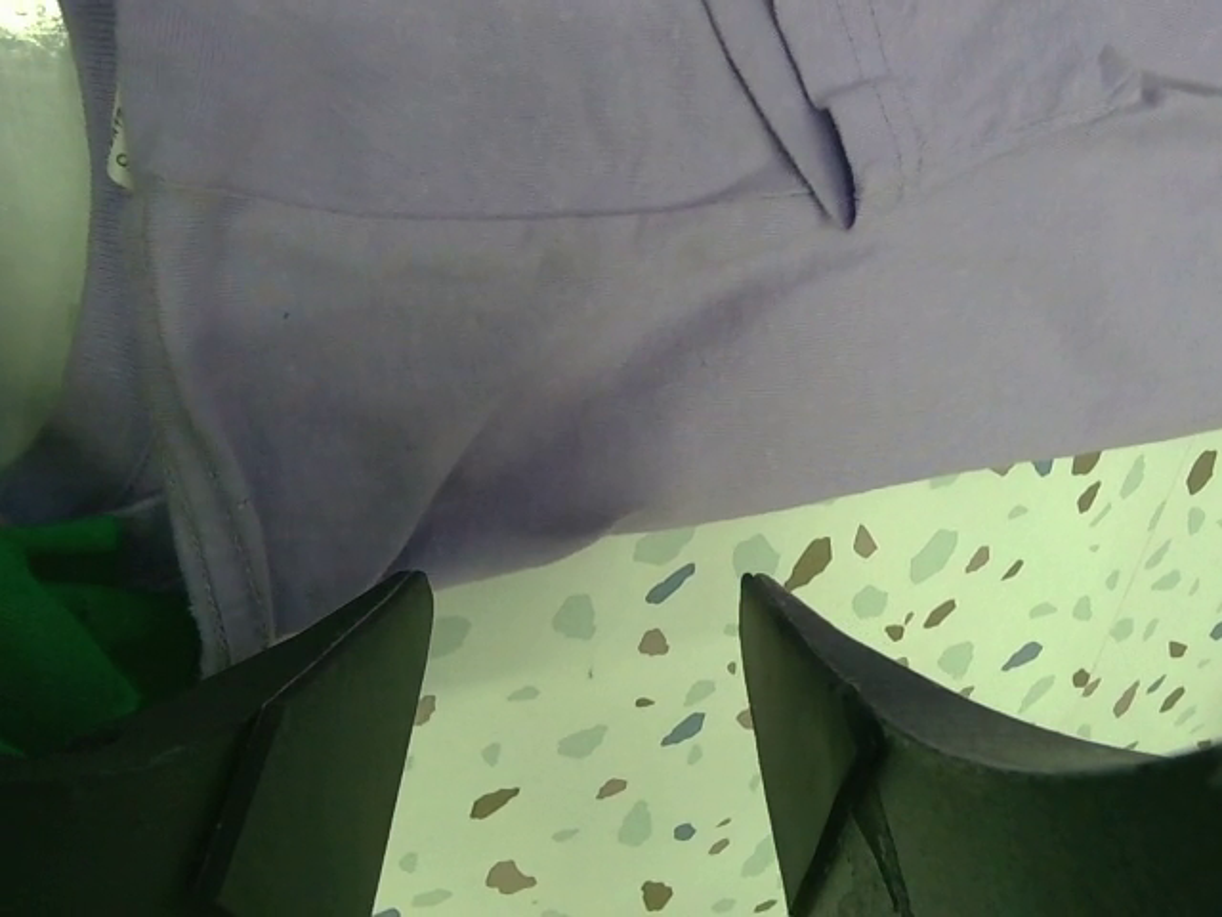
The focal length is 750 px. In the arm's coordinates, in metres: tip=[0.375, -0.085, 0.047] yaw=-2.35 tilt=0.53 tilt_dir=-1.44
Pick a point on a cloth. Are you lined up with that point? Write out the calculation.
Cloth: pixel (58, 640)
Going straight down, the gripper lands at: (537, 508)
Error right in the picture ≈ -0.082 m
Error up in the picture ≈ 0.016 m (measured parallel to the ground, though from here the point appears below the landing spot)
Picture right, in the arm's axes = (cos(yaw), sin(yaw)) = (cos(-2.35), sin(-2.35)) = (-0.703, -0.711)
Picture up, in the arm's axes = (-sin(yaw), cos(yaw)) = (0.711, -0.703)
Move = error right × picture right + error up × picture up = -0.082 × (-0.703, -0.711) + 0.016 × (0.711, -0.703) = (0.069, 0.047) m
Target = tip + move = (0.375, -0.085) + (0.069, 0.047) = (0.444, -0.038) m
Distance to move = √(0.069² + 0.047²) = 0.083 m
Lined up (within 0.02 m)? 0.083 ≥ 0.02, so no
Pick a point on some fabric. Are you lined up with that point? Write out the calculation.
Fabric: pixel (472, 287)
Going straight down, the gripper lands at: (537, 508)
Error right in the picture ≈ -0.012 m
Error up in the picture ≈ 0.053 m
Picture right, in the arm's axes = (cos(yaw), sin(yaw)) = (cos(-2.35), sin(-2.35)) = (-0.703, -0.711)
Picture up, in the arm's axes = (-sin(yaw), cos(yaw)) = (0.711, -0.703)
Move = error right × picture right + error up × picture up = -0.012 × (-0.703, -0.711) + 0.053 × (0.711, -0.703) = (0.046, -0.029) m
Target = tip + move = (0.375, -0.085) + (0.046, -0.029) = (0.421, -0.114) m
Distance to move = √(0.046² + (-0.029)²) = 0.054 m
Lined up (within 0.02 m)? 0.054 ≥ 0.02, so no
